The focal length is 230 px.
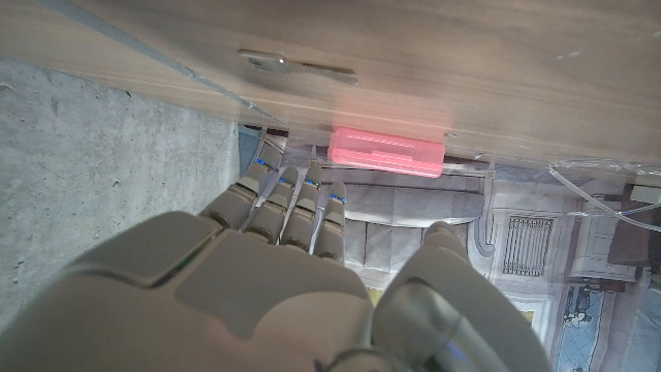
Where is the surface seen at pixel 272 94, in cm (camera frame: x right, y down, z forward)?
(-5.9, -8.9, 22.2)

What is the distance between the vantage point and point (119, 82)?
283 millimetres

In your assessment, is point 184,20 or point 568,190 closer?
point 184,20

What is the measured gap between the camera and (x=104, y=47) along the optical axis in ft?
0.504

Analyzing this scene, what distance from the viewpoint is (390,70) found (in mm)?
118

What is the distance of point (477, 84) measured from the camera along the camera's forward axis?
0.117 m

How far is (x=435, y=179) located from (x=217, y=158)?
70.9 centimetres

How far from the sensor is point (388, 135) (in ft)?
1.324

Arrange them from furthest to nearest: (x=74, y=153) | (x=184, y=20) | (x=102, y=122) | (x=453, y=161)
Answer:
(x=453, y=161)
(x=102, y=122)
(x=74, y=153)
(x=184, y=20)

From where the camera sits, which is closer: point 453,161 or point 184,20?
point 184,20

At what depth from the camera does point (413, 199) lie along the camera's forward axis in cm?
78.7

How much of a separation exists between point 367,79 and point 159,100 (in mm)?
471

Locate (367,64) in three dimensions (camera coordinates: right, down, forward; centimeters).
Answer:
(1.7, -6.0, 11.5)

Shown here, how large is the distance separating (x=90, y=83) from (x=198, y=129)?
0.267 meters

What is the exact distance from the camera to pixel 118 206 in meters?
0.387

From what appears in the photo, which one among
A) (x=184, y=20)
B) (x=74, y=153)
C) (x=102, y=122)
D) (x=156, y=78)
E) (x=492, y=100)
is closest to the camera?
(x=184, y=20)

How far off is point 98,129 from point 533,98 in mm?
503

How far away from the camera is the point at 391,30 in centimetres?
8.2

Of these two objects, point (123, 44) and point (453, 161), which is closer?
point (123, 44)

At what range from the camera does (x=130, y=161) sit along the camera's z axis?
15.69 inches

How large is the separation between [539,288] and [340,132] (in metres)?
0.934

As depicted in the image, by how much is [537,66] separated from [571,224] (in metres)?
1.041

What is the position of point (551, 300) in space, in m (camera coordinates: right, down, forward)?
(0.782, 0.353, 0.823)
